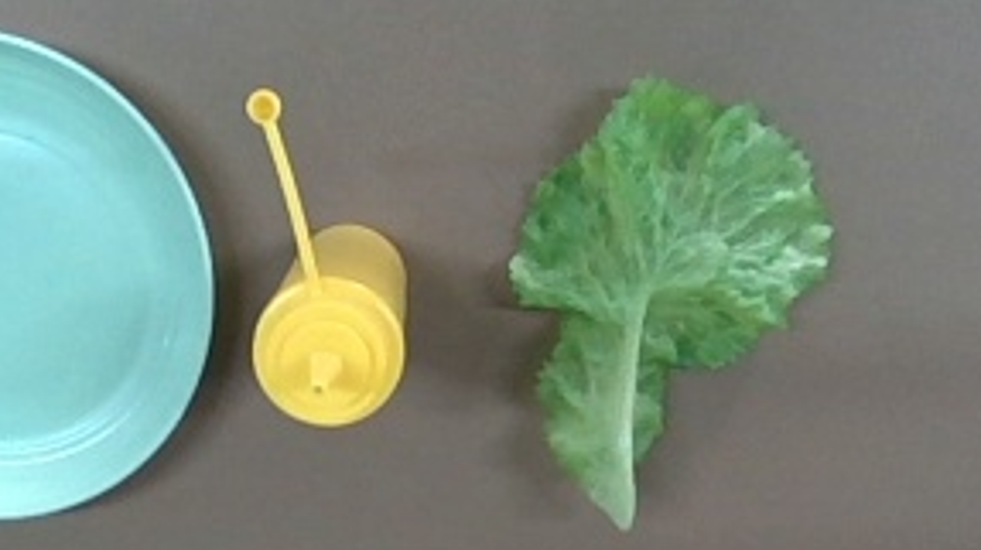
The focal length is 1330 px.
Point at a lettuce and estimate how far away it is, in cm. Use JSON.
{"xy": [651, 275], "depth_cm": 52.2}
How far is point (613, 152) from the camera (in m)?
0.508
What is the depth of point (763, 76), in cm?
52.0
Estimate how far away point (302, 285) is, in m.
0.416
